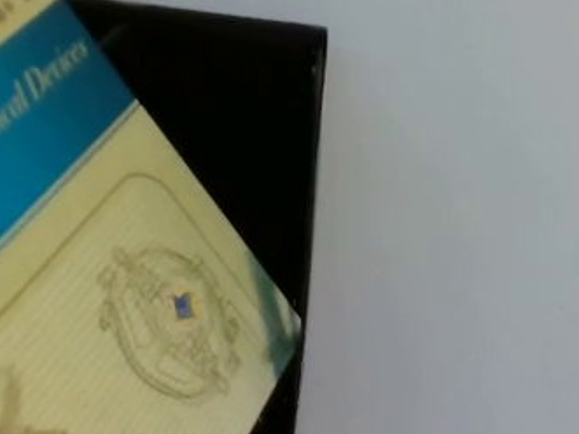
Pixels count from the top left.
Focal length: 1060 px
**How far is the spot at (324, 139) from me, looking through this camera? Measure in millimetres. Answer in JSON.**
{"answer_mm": 461}

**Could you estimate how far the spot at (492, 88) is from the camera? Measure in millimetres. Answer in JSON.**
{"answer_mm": 443}

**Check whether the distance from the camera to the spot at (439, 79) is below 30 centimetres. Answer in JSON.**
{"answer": false}

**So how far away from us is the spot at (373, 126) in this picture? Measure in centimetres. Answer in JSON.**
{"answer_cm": 45.7}

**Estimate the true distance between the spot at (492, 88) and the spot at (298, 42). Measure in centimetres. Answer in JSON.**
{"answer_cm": 8.7}

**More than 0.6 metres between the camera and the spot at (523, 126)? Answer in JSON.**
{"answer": false}

